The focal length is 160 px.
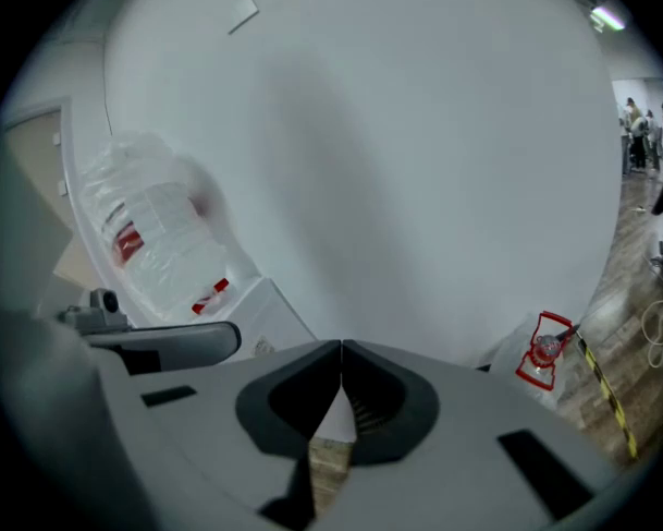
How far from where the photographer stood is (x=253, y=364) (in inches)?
2.51

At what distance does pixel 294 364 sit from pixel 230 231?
447 mm

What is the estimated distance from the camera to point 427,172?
0.771ft

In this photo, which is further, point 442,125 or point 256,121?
point 256,121

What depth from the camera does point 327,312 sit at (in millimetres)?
474

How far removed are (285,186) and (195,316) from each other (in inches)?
13.73

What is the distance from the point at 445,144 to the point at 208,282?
547 millimetres

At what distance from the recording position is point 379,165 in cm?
25.0

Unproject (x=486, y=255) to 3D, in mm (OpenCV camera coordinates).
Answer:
(340, -19, 276)

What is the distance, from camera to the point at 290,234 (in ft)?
1.21

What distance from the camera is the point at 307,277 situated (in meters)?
0.42

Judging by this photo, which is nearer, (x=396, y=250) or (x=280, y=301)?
(x=396, y=250)

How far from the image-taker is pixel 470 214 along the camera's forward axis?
0.810 feet

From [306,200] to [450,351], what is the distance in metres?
0.66

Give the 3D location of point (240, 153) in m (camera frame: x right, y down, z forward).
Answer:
(-0.202, -0.243, 0.287)

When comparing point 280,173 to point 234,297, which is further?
point 234,297

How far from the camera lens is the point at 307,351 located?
3.35 inches
